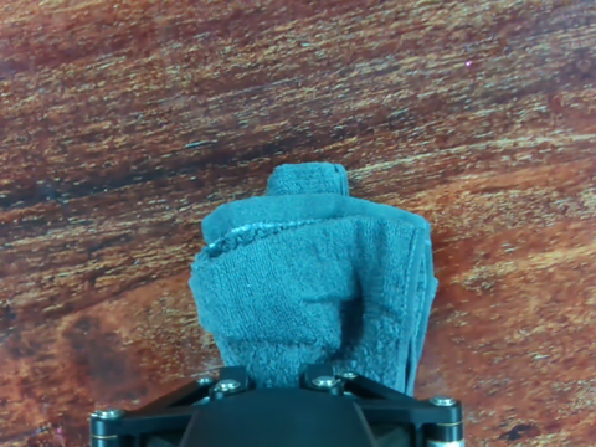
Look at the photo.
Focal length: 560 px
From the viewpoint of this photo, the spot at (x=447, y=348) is 31.1 centimetres away.
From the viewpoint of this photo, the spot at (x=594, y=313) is 31.7 centimetres away.
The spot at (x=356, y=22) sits 30.7 centimetres from the camera.
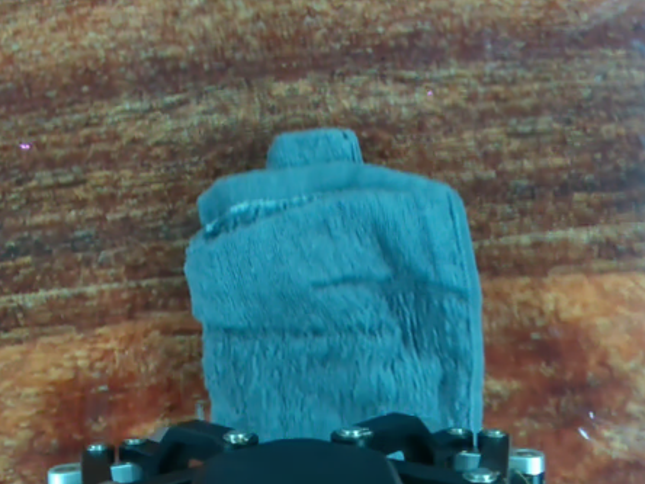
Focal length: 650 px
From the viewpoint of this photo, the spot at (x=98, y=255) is 30.8 centimetres away.
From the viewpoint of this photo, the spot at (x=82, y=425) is 30.8 centimetres away.
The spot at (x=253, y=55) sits 31.2 centimetres from the camera.
